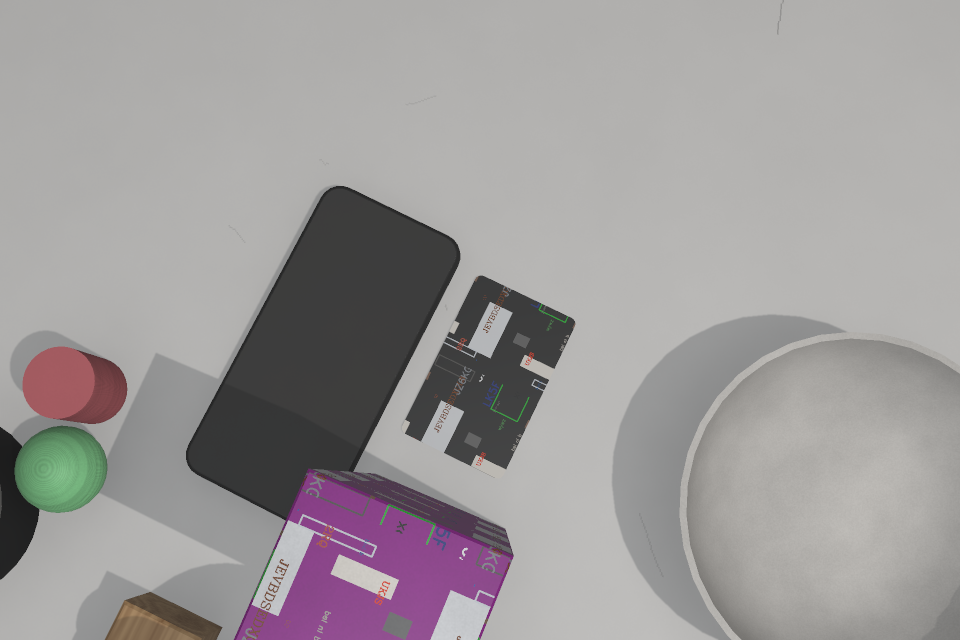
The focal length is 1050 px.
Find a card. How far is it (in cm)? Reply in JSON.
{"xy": [488, 376], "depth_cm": 50.7}
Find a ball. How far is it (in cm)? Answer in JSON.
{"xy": [60, 469], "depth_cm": 46.5}
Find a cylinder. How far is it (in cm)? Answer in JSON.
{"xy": [74, 386], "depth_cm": 46.6}
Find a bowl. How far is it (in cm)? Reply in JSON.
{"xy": [830, 494], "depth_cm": 49.3}
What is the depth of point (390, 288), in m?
0.51
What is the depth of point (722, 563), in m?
0.48
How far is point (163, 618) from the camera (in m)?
0.46
